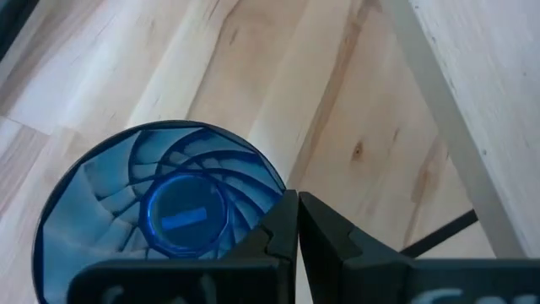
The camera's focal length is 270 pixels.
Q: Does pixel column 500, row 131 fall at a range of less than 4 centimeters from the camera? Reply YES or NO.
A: NO
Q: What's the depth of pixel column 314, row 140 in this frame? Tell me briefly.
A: About 22.9 centimeters.
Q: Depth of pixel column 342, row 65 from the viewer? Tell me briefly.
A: Somewhere near 23.8 centimeters.
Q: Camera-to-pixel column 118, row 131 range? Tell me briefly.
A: I'd say 20.8 centimeters.
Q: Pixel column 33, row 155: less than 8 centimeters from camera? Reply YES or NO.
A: NO
